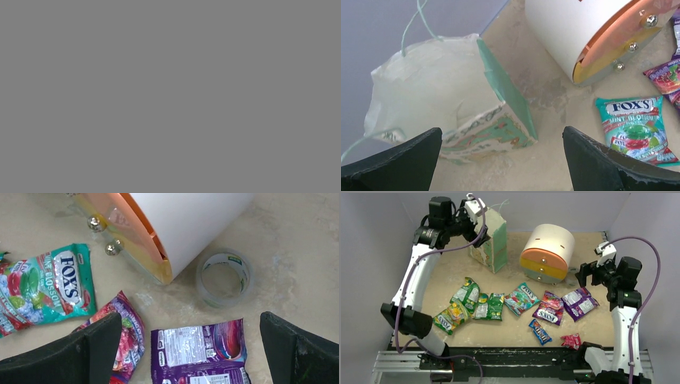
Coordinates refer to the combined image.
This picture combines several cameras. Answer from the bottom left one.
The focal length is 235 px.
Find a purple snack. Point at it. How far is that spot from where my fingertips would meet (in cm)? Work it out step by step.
Where the fingertips would meet: at (190, 316), depth: about 15.0 cm
Purple snack: at (200, 380), depth: about 35.3 cm
Forward = object depth - fingertip depth = 35.3 - 15.0 = 20.3 cm
Right of the fingertips: about 1.4 cm
Down from the fingertips: about 11.8 cm
Distance = sqrt(forward^2 + right^2 + down^2) = sqrt(20.3^2 + 1.4^2 + 11.8^2) = 23.5 cm
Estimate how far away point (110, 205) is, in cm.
20.8
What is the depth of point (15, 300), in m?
0.36
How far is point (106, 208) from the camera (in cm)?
22.4
